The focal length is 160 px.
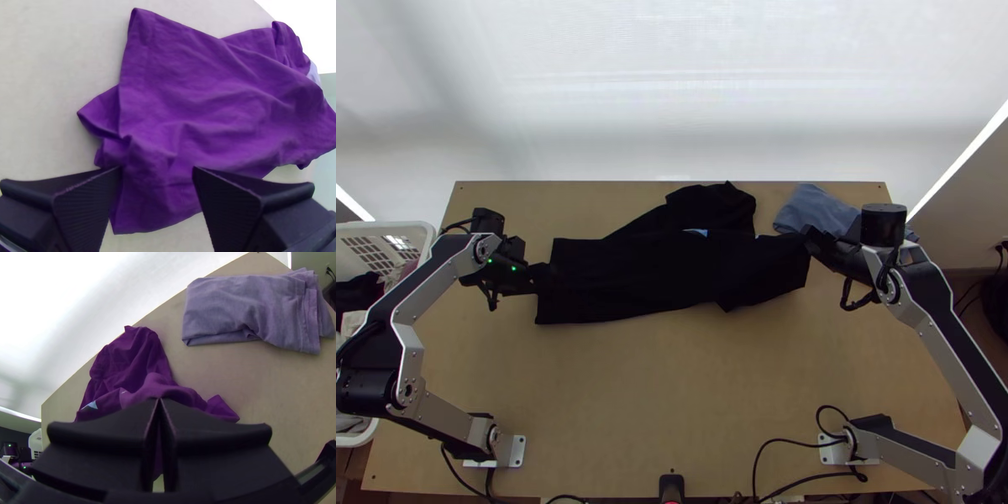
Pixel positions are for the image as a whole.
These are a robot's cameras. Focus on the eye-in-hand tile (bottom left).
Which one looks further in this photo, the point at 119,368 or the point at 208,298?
the point at 119,368

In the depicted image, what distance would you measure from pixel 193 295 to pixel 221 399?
8.62 inches

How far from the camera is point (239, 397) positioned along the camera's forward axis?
25.9cm

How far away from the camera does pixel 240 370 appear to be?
0.269m

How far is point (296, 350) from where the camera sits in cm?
20.9

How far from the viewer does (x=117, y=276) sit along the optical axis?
344 mm

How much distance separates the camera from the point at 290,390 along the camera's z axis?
0.696 ft

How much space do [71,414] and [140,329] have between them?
1.324ft

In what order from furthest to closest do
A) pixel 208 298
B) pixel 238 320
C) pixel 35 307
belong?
pixel 35 307 → pixel 208 298 → pixel 238 320

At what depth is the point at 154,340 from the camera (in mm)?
359

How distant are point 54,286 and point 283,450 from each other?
61.6 centimetres

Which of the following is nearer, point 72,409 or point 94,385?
point 94,385

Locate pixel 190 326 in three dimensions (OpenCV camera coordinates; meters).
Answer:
(0.047, -0.105, 0.316)

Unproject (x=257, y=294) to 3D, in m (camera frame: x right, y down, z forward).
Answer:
(0.173, -0.152, 0.240)

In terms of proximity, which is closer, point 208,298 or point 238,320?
point 238,320

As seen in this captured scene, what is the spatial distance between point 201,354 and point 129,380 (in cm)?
16.7

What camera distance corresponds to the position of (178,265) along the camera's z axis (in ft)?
1.193

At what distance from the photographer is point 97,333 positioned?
483 millimetres

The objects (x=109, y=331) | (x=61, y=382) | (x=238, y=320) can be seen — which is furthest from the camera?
(x=61, y=382)

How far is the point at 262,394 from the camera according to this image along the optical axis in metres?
0.238

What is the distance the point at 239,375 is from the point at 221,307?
0.426 ft

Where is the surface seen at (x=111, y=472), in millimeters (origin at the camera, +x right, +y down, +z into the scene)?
(-13, 24, 33)

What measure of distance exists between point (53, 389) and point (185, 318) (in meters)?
0.732
